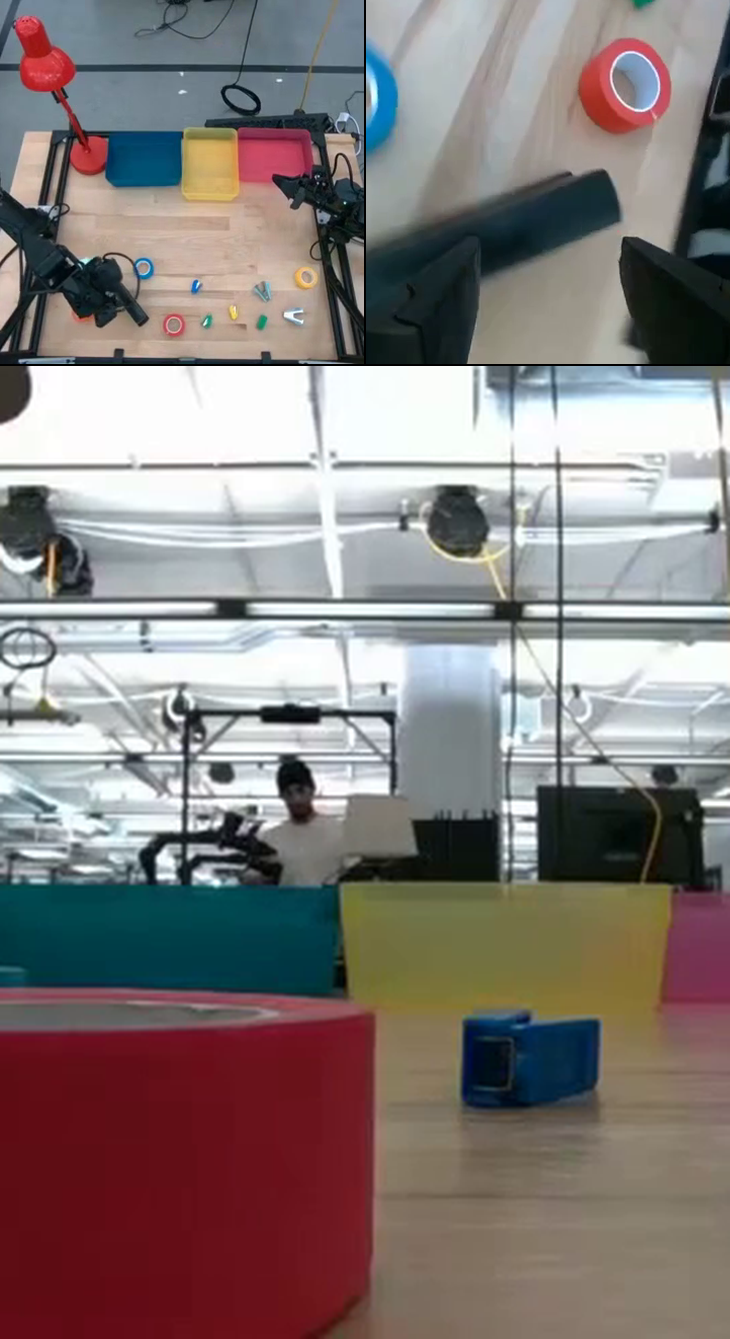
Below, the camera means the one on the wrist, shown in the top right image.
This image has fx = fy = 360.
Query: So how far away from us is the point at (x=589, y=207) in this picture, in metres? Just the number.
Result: 0.189
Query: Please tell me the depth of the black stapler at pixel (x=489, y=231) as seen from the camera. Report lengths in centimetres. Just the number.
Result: 17.0
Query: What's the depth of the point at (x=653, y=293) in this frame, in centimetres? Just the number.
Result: 8.6
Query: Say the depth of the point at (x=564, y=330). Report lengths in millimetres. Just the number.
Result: 221
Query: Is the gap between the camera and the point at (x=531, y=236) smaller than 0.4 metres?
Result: Yes
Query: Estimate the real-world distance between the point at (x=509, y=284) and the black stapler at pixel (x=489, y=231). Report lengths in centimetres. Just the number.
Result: 5.5
